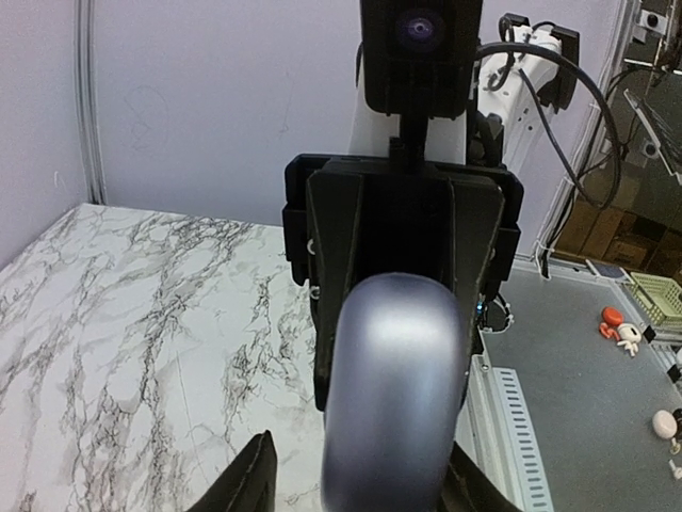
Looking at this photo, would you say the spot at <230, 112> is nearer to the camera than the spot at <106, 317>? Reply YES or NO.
NO
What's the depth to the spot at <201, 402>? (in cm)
34.8 centimetres
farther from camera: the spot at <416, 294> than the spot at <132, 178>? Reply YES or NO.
NO
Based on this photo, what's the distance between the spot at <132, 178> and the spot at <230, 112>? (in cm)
28.7 centimetres
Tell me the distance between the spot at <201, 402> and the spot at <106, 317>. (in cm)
20.1 centimetres
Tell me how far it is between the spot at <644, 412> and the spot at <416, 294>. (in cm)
60.1 centimetres
